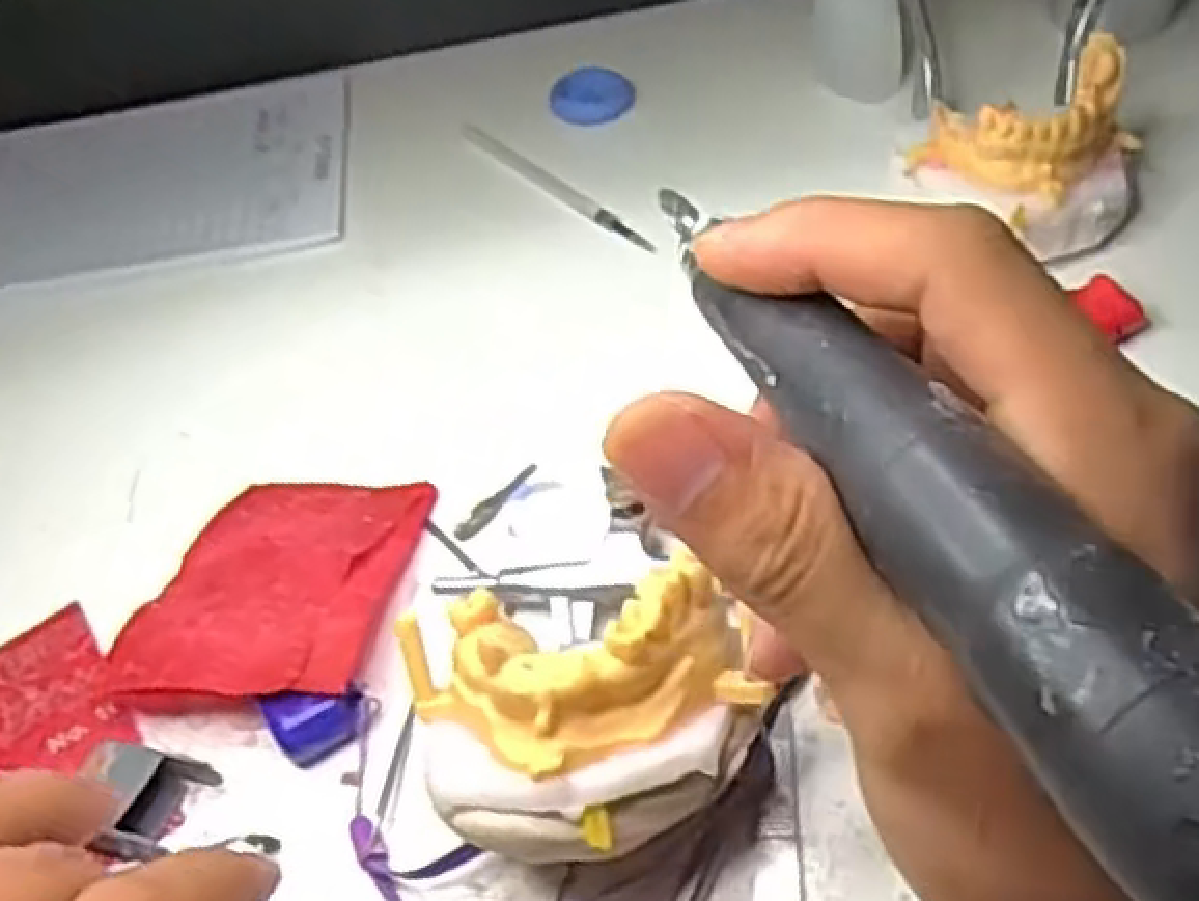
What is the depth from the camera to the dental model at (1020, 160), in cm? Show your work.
Opposite edges: (901, 173), (1125, 69)
Physical size parallel to the image plane ≈ 8.1 cm
Apparent size = √((1125 - 901)² + (173 - 69)²) = 247 px
Focal length ≈ 1280 px
Depth = focal length · physical size / apparent size = 1280 · 8.1 / 247 = 42.0 cm
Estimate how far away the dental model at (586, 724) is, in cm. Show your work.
Opposite edges: (425, 760), (777, 689)
Physical size parallel to the image plane ≈ 7.5 cm
Apparent size = √((777 - 425)² + (760 - 689)²) = 359 px
Depth = focal length · physical size / apparent size = 1280 · 7.5 / 359 = 26.7 cm
